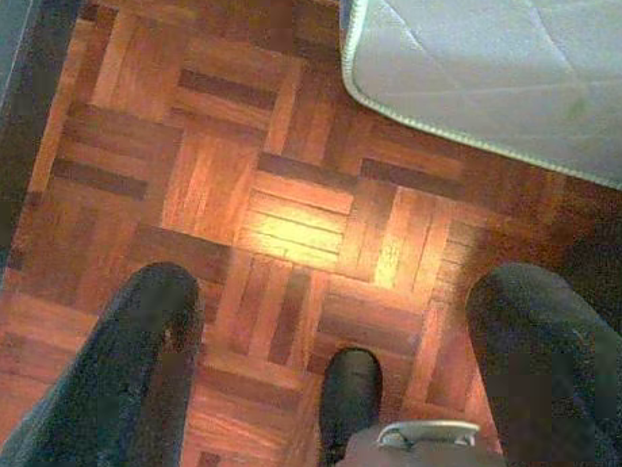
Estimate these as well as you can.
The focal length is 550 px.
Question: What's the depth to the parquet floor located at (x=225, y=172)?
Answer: 66.9 cm.

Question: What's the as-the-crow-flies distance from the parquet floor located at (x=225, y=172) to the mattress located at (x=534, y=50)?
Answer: 37.4 cm.

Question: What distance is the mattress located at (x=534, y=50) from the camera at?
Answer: 42.4 cm.

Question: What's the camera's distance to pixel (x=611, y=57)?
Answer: 40.3 cm.

